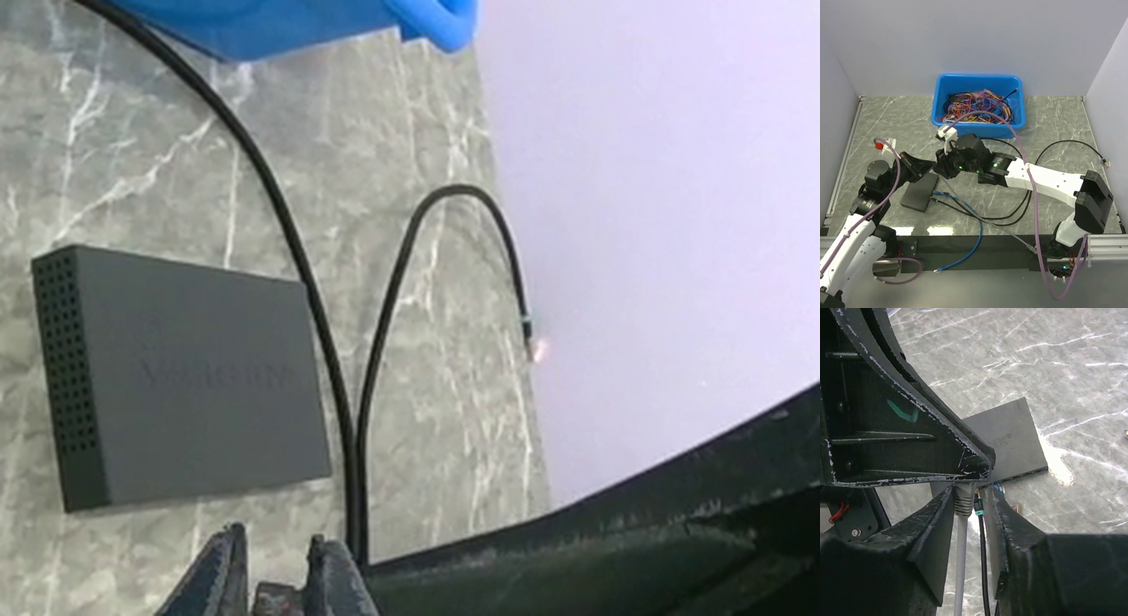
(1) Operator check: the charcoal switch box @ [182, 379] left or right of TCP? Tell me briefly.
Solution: For the charcoal switch box @ [182, 379], it's left.
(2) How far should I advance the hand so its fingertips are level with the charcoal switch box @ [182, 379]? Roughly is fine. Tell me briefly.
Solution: Something like 20 centimeters.
